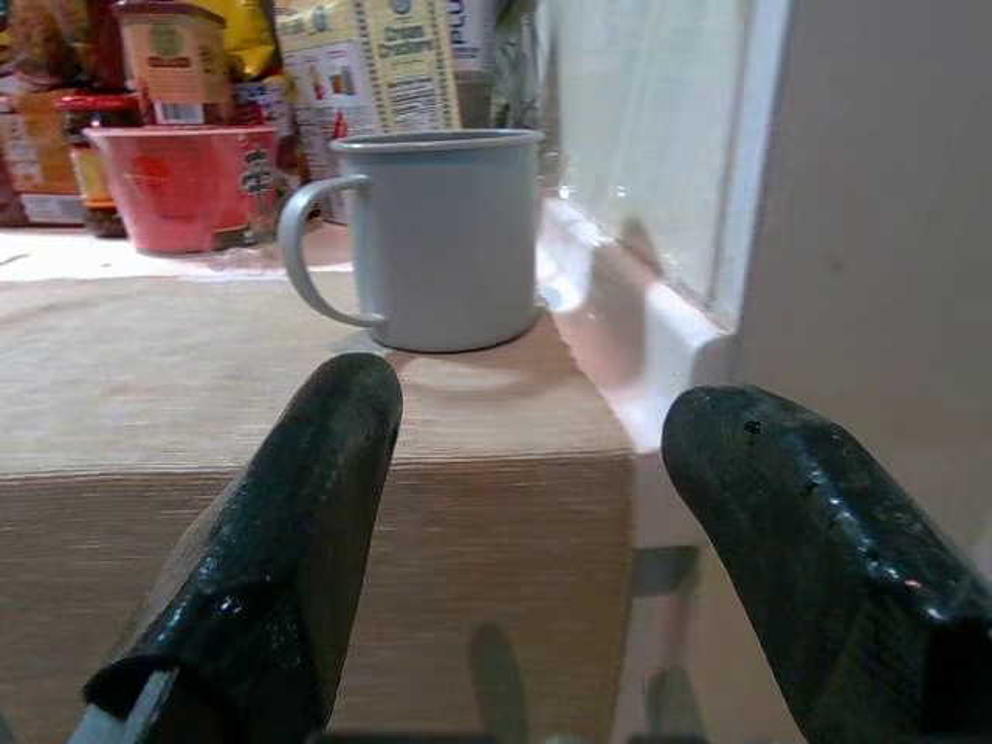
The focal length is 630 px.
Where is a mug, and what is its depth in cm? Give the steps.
Location: (442, 202)
Edges: (279, 241), (533, 241)
Span in the image = 533 - 279 = 254 px
True span ≈ 9.8 cm
Depth = focal length × true span / span in the image = 630 × 9.8 / 254 = 24.3 cm
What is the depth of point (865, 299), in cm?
17.0
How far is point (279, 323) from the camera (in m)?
0.284
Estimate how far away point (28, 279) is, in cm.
36.9
